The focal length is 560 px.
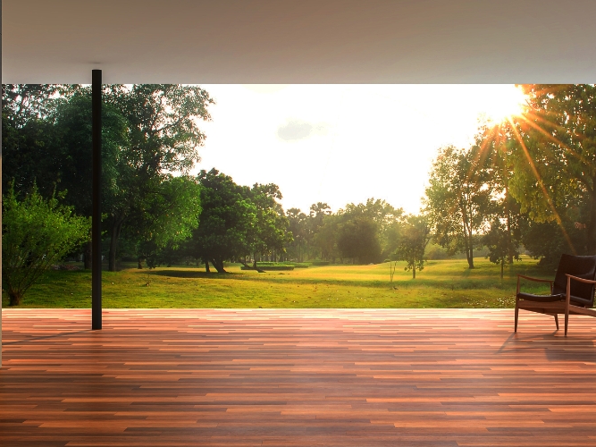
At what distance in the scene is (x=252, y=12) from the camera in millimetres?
5316

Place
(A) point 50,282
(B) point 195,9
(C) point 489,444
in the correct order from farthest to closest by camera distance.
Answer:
1. (A) point 50,282
2. (B) point 195,9
3. (C) point 489,444

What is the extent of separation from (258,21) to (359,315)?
427 centimetres

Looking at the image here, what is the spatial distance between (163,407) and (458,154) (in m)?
11.8

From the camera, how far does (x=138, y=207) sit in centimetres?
1369

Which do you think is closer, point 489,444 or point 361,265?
point 489,444

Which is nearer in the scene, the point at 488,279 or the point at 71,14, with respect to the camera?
the point at 71,14

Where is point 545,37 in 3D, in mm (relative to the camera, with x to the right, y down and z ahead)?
(2614, -1958, 5855)

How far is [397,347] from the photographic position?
17.9ft

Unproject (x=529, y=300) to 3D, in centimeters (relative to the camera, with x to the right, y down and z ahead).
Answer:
(267, 89, 640)

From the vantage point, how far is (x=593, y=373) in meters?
4.31

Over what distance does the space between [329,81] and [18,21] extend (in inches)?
147

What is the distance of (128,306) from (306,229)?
4687 millimetres

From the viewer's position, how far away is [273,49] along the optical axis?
20.8 ft

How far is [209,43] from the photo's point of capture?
20.3ft

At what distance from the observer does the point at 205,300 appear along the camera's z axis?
1422 cm

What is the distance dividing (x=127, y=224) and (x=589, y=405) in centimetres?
1195

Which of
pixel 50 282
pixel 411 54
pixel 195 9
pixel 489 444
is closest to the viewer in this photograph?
pixel 489 444

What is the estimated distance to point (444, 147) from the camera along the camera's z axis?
45.4ft

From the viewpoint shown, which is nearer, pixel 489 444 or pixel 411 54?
pixel 489 444

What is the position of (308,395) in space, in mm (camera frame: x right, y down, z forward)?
(72, 1140, 3730)

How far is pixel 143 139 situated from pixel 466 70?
9200 mm

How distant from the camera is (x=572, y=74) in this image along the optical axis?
717cm
